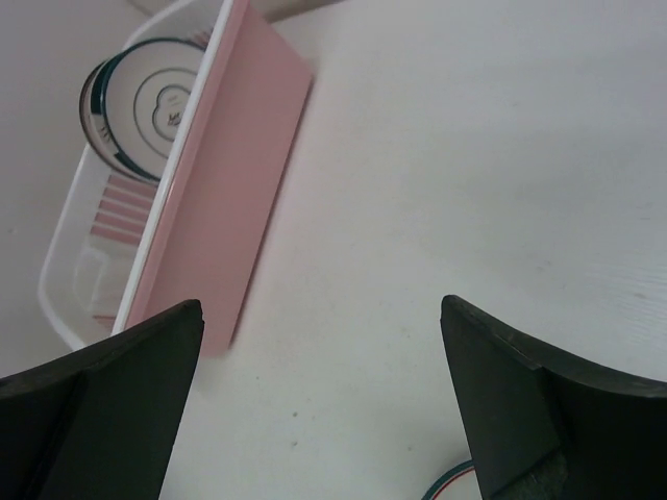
The separation between the fingertips and the dish rack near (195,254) measures 311 mm.
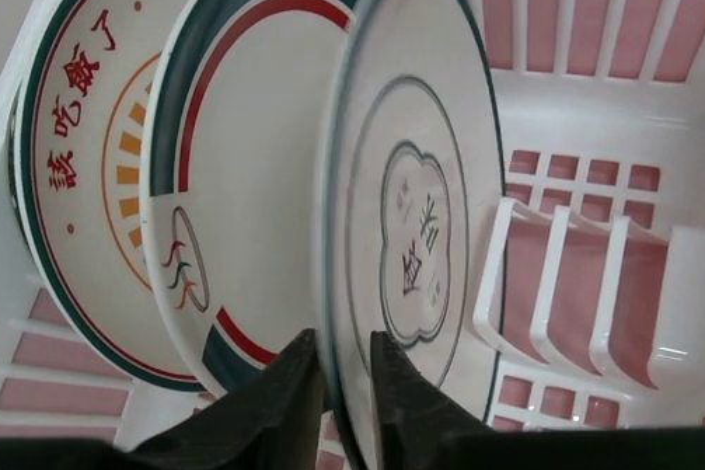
The separation between the fingertips and the dish rack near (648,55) measures 202 mm.
